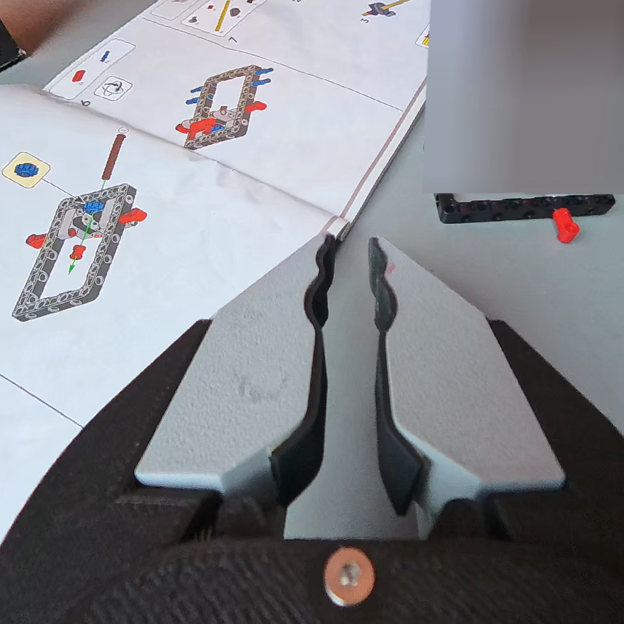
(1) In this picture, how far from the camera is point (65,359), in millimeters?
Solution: Roughly 178 mm
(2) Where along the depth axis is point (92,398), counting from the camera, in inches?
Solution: Roughly 6.8 in
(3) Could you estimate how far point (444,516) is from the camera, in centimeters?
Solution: Roughly 6.0 cm
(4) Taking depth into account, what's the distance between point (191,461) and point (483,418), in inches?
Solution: Roughly 1.9 in
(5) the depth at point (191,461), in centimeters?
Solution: Roughly 7.1 cm
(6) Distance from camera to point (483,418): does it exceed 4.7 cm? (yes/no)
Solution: Yes
